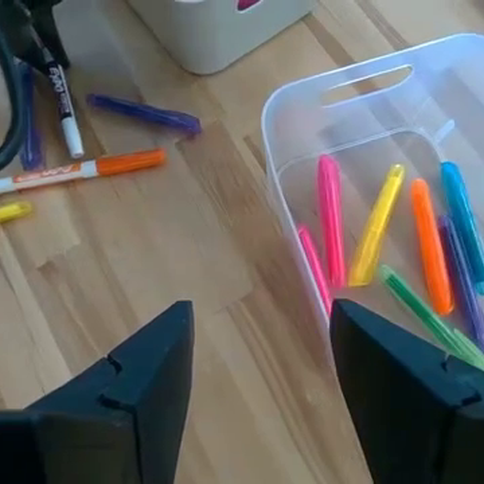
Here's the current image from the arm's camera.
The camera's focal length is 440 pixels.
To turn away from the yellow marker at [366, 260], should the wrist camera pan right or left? left
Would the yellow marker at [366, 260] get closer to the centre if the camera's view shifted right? yes
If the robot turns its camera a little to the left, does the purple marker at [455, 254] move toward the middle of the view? no
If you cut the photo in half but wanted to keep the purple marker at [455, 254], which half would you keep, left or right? right
